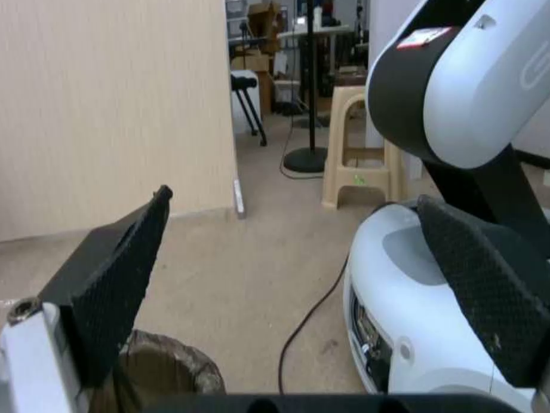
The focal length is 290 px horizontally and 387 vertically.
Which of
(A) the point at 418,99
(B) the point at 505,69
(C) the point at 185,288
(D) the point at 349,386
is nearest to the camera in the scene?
(B) the point at 505,69

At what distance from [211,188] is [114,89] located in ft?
1.69

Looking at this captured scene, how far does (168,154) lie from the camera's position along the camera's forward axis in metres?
1.32

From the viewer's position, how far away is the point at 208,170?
1.37 meters

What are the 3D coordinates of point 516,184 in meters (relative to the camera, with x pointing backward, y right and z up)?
(-0.448, 0.373, 0.026)

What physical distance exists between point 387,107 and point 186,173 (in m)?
1.06

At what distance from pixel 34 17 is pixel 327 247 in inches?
51.20

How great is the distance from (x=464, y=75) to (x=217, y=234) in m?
1.02

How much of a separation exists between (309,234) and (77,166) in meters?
1.03

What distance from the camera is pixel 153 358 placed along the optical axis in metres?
0.37

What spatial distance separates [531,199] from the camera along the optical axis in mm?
463

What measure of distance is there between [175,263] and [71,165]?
24.64 inches

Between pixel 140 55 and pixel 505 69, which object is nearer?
pixel 505 69

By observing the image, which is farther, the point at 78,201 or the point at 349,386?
the point at 78,201

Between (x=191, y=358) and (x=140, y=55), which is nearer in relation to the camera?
(x=191, y=358)

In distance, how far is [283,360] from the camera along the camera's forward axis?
69.0cm

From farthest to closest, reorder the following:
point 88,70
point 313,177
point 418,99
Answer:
point 313,177, point 88,70, point 418,99

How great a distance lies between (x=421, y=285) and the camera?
48.6cm

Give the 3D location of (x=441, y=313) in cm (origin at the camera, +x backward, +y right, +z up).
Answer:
(-43.8, 25.2, -12.1)

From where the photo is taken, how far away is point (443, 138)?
0.38 metres

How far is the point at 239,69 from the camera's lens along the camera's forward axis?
346.3 cm

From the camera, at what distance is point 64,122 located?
3.973 feet

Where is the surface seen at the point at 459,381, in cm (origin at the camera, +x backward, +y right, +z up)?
(-39.6, 25.3, -18.0)
